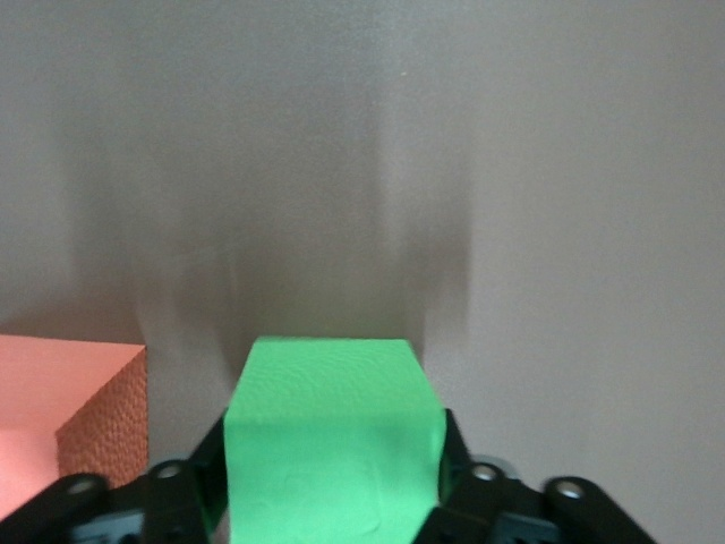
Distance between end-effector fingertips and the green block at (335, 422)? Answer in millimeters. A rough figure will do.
52 millimeters.

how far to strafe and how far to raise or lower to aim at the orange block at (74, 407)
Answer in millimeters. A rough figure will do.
Left by 74 millimeters, up by 28 millimeters.

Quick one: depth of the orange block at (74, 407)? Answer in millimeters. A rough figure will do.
125 millimeters.

